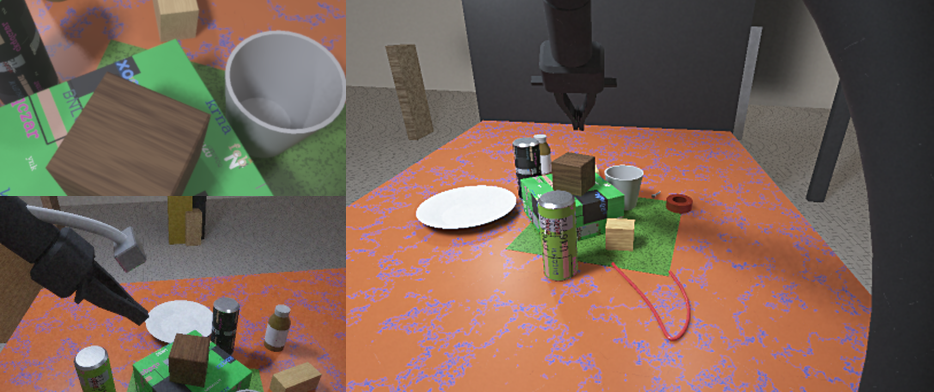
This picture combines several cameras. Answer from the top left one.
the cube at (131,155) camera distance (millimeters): 182
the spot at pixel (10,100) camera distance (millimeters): 314
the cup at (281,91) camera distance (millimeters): 334
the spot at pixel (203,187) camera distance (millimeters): 235
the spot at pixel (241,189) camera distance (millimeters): 236
